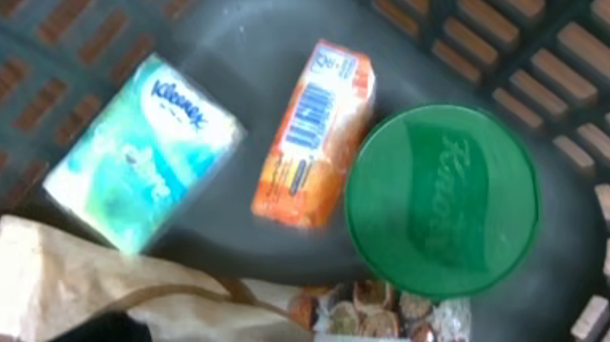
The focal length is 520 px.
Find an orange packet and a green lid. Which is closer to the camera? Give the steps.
Orange packet: pixel (327, 118), depth ≈ 20.3 cm
Green lid: pixel (443, 199), depth ≈ 17.0 cm
Depths: 17.0 < 20.3
Closer to the camera: green lid
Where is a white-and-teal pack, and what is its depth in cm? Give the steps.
Position in the image: (156, 143)
Edge pixels: (89, 224), (200, 91)
Span in the image = √((200 − 89)² + (224 − 91)²) = 173 px
Physical span ≈ 7.4 cm
Distance = focal length × physical span ÷ span in the image = 520 × 7.4 ÷ 173 = 22.2 cm
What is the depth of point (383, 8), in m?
0.239
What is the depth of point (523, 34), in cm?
18.5
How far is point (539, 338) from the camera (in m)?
0.242
